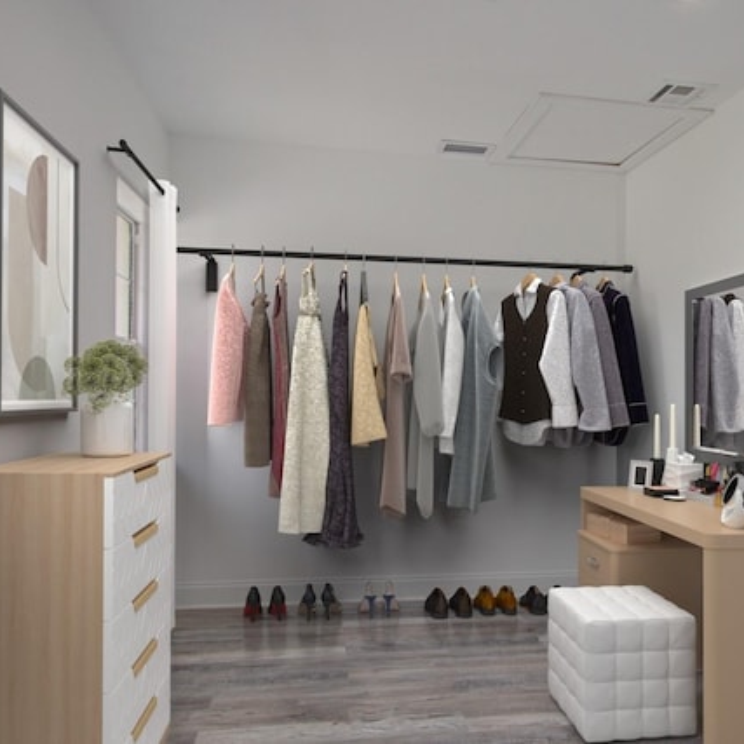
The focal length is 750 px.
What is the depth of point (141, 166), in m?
2.715
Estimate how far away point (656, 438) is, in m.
3.531
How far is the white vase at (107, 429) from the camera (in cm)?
205.3
